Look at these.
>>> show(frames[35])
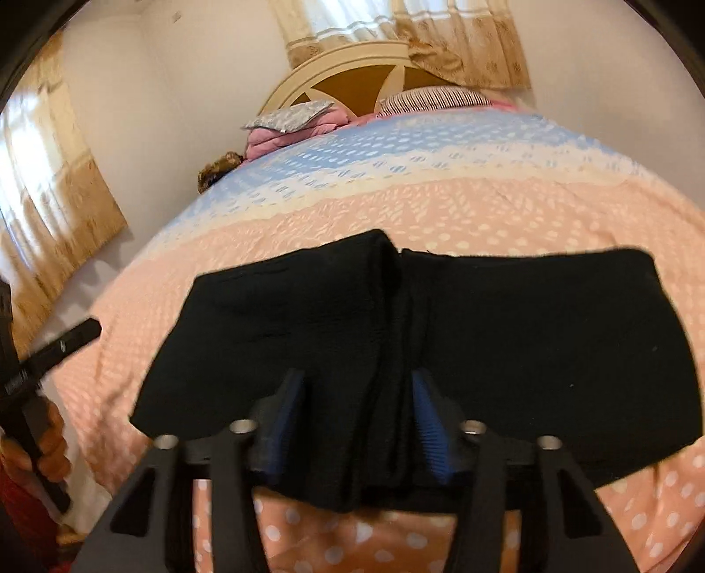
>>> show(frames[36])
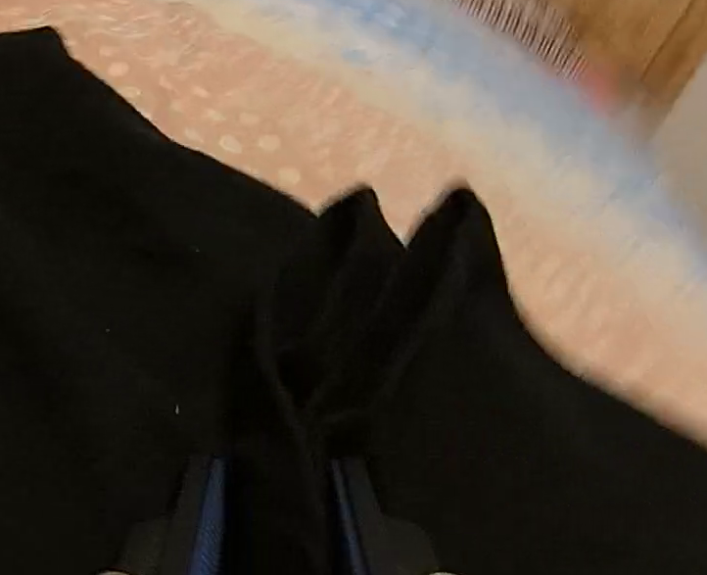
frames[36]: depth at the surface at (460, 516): 15 cm
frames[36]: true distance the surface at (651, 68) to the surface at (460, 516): 188 cm
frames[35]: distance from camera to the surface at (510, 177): 30 cm
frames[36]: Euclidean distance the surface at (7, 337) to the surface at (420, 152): 29 cm
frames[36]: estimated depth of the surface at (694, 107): 167 cm
